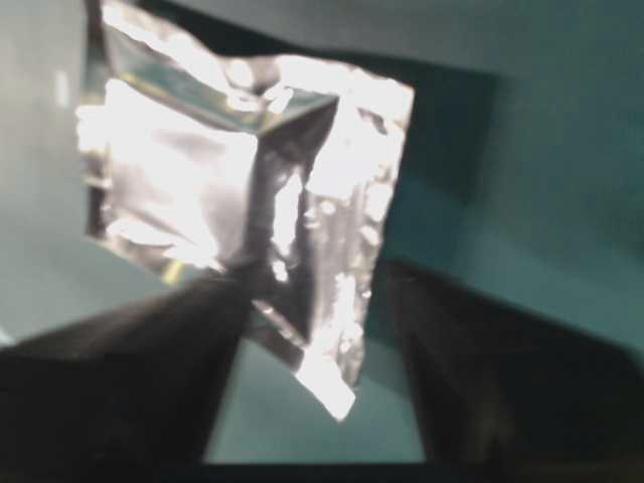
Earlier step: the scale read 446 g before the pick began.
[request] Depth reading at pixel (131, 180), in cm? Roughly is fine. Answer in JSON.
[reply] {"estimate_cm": 31}
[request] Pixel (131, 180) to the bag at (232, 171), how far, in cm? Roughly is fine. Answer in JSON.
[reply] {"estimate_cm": 7}
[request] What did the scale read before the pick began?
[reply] 446 g
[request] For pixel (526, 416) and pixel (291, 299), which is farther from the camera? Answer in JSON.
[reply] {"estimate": "pixel (291, 299)"}
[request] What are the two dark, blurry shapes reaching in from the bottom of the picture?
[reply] The gripper's fingers
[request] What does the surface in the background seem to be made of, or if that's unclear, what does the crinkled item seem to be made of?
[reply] The crinkled item seems to be made of thin, glossy plastic or foil.
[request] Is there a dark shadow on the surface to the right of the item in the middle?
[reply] Yes, there is.
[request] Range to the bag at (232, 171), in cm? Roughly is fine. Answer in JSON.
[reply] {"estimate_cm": 27}
